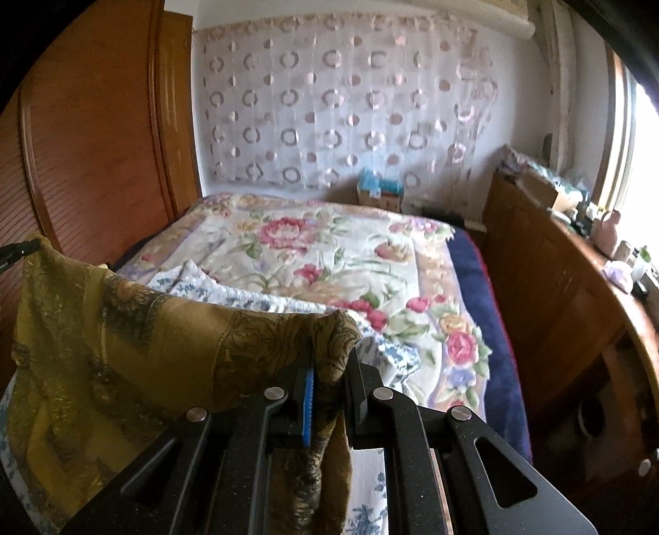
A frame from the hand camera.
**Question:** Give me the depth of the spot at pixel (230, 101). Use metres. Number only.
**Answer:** 1.481

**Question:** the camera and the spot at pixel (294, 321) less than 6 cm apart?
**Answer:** no

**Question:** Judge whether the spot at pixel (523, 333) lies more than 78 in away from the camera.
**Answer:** no

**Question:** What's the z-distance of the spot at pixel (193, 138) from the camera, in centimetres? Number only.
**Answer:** 169.8

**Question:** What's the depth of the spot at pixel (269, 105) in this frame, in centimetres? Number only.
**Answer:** 148.9

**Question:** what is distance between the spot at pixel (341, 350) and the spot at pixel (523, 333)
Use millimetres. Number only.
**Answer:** 1467

